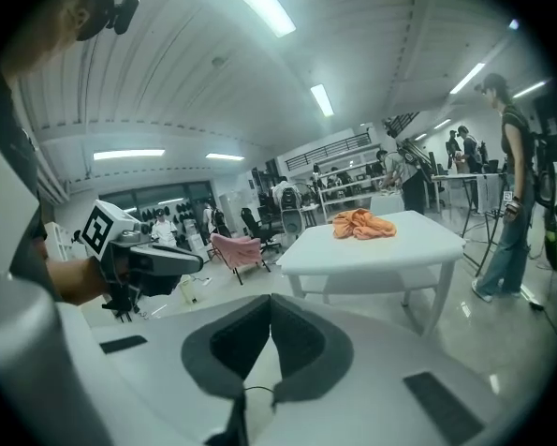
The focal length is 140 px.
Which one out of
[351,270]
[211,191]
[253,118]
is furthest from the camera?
[211,191]

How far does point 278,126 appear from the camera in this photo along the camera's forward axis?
312.1 cm

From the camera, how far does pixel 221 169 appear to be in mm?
4828

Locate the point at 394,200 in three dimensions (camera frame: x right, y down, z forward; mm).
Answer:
(2138, -431, 2206)

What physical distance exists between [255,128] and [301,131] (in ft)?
4.913

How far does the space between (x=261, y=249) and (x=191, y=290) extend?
1723 mm

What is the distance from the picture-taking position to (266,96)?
76.77 inches

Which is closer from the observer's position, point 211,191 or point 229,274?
point 229,274

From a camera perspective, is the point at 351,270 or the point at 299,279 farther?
the point at 299,279

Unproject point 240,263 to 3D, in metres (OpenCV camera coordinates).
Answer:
(-0.578, 0.617, 2.038)

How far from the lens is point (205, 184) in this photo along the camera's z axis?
4.745m

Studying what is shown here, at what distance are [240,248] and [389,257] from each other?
187.7 centimetres

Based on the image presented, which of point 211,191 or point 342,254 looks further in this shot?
point 211,191

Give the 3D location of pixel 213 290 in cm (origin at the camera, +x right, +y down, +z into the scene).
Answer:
(-103.6, 109.9, 201.0)

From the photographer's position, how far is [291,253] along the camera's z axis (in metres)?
0.734

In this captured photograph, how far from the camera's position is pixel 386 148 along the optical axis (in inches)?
124.20

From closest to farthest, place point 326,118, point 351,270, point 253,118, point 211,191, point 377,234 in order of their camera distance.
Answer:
point 351,270, point 377,234, point 253,118, point 326,118, point 211,191

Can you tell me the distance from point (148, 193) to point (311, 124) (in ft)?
16.218

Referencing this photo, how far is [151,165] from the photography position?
8.408 feet

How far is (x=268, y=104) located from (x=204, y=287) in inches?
139.77

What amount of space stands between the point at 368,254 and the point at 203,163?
4709mm

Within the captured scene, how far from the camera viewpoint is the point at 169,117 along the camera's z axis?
5.148 ft

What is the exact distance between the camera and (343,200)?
3.791m
